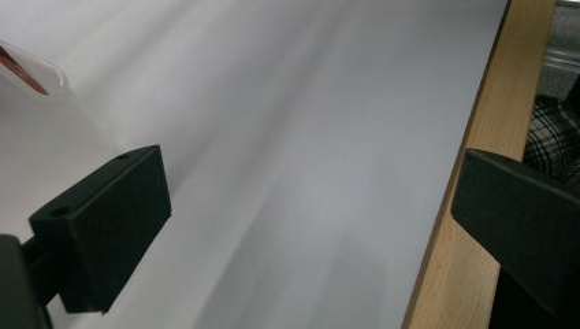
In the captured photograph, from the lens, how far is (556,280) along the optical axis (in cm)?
6.3

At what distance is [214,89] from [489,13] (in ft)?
0.630

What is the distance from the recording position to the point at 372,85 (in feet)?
0.576

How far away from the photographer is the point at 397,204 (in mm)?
136

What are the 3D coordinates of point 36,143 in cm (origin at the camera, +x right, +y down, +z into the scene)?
(-9.6, -0.8, 11.1)

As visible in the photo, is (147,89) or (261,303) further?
(147,89)

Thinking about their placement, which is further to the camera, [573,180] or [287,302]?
[573,180]

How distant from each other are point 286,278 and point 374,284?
3.6 centimetres

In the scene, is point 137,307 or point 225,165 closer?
point 137,307

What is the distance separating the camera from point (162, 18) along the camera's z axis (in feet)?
0.763

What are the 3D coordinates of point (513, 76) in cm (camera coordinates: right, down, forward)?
(13.7, -5.4, 18.0)

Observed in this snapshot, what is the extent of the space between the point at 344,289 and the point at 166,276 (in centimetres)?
7.6

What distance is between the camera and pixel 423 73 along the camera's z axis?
0.583 ft

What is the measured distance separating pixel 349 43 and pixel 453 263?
14.6 centimetres

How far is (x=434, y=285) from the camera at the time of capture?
120 millimetres

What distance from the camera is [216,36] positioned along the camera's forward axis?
0.213m

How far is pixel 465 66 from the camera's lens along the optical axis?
0.582 feet
